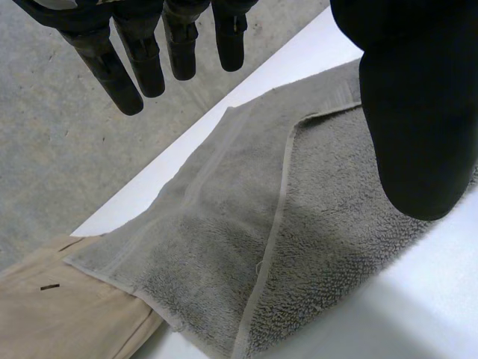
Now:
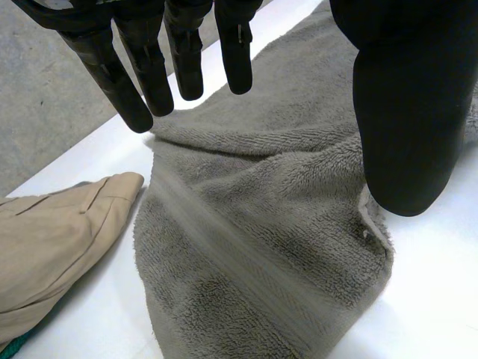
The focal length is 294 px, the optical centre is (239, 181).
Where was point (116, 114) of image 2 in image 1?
[172, 144]
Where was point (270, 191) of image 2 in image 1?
[368, 246]
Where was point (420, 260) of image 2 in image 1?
out of view
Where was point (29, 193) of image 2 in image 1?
[94, 228]
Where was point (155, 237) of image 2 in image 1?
[226, 300]
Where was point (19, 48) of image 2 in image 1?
[83, 90]
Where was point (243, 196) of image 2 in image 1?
[330, 250]
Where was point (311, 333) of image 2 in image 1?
out of view
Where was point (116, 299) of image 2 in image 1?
out of view
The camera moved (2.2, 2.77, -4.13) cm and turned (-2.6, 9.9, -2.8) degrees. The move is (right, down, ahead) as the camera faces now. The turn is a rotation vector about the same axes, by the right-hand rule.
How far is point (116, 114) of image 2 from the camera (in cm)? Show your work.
Match in image 1: (172, 144)
Lens distortion: small
With the camera's turn undone = (172, 144) rotated by (2.6, -9.9, 2.8) degrees = (117, 123)
Parallax in y = 123 − 114 = 9 px, too small to triangulate
Depth by eye ≈ 64.9 cm
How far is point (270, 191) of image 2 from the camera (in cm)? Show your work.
Match in image 1: (368, 246)
Lens distortion: small
With the camera's turn undone = (368, 246) rotated by (2.6, -9.9, 2.8) degrees = (308, 233)
Parallax in y = 233 − 191 = 42 px
Pixels from centre = 233 − 181 = 52 px
Depth = (focal length × move down − pixels from centre × move ahead) ÷ parallax = (294 × 2.77 − 52 × (-4.13)) ÷ 42 = (814.38 − (-214.76)) ÷ 42 = 1029.14 ÷ 42 = 24.5 cm
